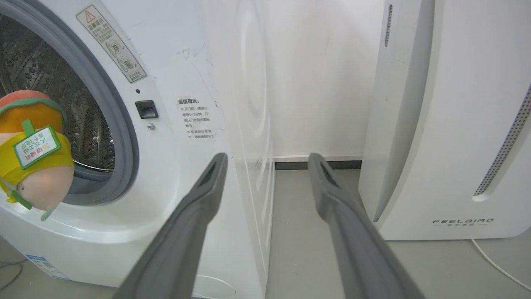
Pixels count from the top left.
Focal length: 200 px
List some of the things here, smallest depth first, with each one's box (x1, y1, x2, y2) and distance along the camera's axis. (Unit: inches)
- white washing machine: [0, 0, 274, 299], 9.1 in
- white air purifier: [359, 0, 531, 240], 15.0 in

